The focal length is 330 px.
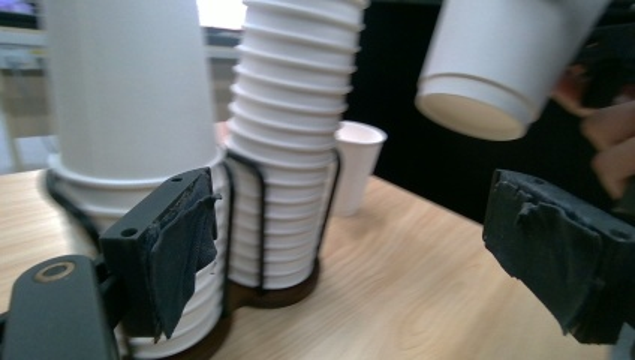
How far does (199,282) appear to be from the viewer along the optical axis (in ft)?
0.677

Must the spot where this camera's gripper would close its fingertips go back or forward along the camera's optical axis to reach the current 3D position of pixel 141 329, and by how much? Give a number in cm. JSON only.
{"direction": "back", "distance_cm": 4.5}

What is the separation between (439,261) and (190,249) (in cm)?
34.5

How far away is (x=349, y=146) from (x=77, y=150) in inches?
10.77

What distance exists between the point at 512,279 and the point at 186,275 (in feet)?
1.250

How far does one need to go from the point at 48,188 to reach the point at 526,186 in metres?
0.199

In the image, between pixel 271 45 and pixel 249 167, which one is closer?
pixel 271 45

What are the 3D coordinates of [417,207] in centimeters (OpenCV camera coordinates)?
(14.9, 4.1, 48.7)

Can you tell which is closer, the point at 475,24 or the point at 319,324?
the point at 475,24

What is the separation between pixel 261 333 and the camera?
0.825 ft

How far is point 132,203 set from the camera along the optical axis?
15.7cm

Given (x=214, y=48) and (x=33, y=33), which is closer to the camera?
(x=33, y=33)

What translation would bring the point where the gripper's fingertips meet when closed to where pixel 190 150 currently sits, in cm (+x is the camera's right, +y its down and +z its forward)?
(-7.5, -2.3, 5.4)

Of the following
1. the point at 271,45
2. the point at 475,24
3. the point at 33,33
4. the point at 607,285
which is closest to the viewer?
the point at 607,285

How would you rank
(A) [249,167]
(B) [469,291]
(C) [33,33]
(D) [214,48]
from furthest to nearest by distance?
(D) [214,48] → (C) [33,33] → (B) [469,291] → (A) [249,167]

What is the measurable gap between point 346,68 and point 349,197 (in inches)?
8.64

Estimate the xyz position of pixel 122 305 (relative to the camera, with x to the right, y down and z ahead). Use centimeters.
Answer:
(-4.0, 2.6, 6.6)

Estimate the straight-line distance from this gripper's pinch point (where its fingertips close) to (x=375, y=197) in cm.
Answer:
39.3

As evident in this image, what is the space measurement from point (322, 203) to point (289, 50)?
0.419ft

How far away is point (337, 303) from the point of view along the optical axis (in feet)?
0.954

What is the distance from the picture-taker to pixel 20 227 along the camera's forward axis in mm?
327

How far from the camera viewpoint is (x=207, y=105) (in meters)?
0.178

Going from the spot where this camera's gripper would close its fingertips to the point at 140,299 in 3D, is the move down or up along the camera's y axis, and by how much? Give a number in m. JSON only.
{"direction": "down", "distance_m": 0.017}

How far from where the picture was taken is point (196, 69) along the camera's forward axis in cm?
16.5

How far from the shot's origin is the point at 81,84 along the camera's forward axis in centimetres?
14.0

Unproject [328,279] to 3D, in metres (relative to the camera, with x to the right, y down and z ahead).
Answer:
(0.011, 0.097, 0.317)

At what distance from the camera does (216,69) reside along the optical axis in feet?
5.764
